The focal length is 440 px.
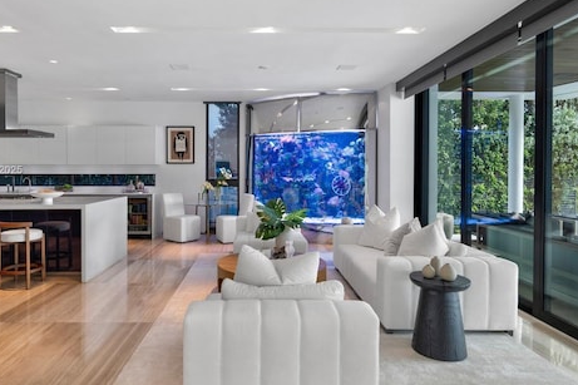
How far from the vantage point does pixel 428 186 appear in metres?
6.63

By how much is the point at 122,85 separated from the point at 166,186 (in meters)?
2.35

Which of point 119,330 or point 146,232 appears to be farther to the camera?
point 146,232

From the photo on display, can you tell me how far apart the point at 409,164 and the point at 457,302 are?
404cm

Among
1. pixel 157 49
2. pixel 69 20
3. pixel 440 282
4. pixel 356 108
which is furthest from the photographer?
pixel 356 108

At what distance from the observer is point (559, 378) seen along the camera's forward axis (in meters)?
2.83

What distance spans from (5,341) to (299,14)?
11.3ft

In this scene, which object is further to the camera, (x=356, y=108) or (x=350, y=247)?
(x=356, y=108)

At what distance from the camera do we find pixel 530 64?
401cm

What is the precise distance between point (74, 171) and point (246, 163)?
329 centimetres

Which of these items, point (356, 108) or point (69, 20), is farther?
point (356, 108)

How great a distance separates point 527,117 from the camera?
4.09m

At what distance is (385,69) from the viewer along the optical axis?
578 cm

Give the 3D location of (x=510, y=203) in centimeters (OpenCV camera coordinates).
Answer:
(211, 10, 436)

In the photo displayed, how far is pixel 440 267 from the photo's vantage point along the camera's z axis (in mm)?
3119

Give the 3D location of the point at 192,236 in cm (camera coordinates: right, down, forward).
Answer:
(-170, 76, 771)

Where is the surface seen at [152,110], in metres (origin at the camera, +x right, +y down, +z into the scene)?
(-2.67, -1.59, 8.38)

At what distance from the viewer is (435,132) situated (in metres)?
6.33

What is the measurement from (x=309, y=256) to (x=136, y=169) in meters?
6.73

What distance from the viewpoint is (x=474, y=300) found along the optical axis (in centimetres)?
347

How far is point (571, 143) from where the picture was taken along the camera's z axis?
3.56m

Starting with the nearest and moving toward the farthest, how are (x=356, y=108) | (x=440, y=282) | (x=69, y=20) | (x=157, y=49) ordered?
(x=440, y=282)
(x=69, y=20)
(x=157, y=49)
(x=356, y=108)

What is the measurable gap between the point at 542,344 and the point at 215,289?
2.93 metres
